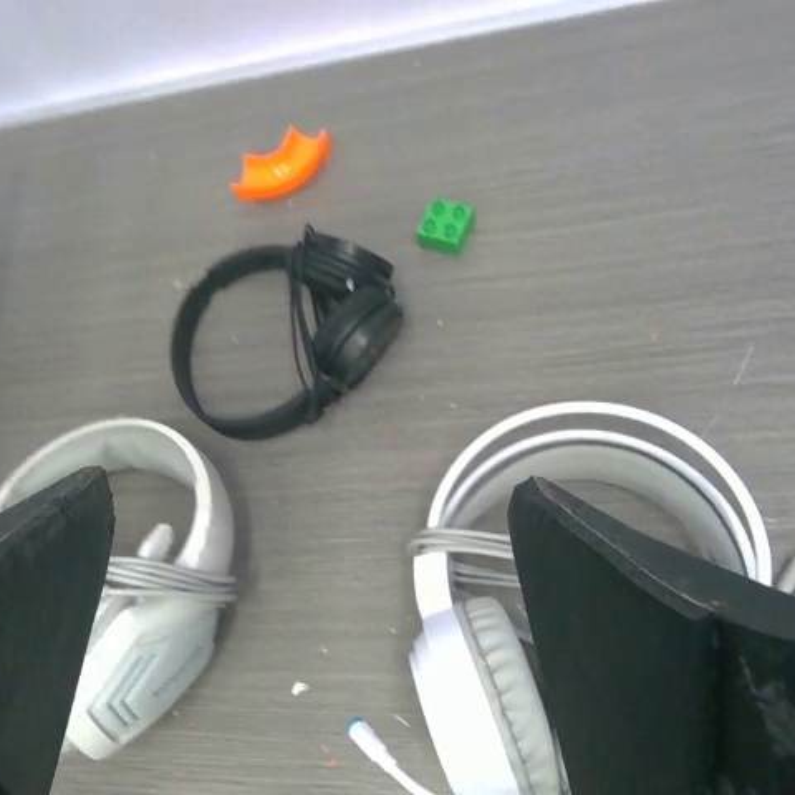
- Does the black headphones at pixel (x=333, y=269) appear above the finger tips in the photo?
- Yes
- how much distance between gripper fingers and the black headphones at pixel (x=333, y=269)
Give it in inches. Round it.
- About 13 inches
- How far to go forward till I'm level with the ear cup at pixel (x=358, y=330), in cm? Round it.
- About 24 centimeters
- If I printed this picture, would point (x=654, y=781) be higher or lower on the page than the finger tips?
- Lower
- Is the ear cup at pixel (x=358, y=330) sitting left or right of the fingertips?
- Right
